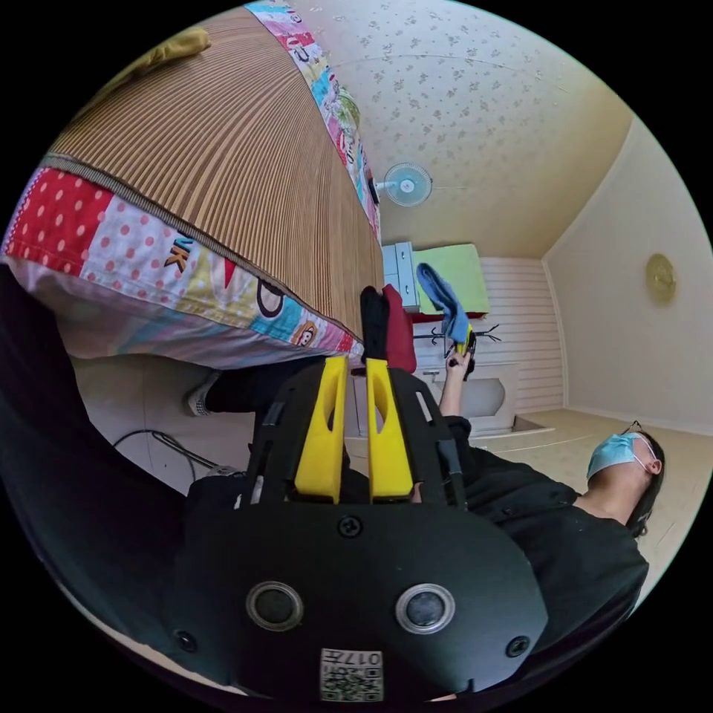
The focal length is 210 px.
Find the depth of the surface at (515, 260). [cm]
Approx. 222.3cm.
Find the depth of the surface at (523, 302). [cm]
Approx. 219.6cm.
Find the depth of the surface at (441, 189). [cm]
Approx. 137.9cm.
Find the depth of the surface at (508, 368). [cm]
Approx. 204.7cm.
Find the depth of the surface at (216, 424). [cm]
Approx. 77.8cm.
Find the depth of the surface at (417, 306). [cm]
Approx. 212.2cm.
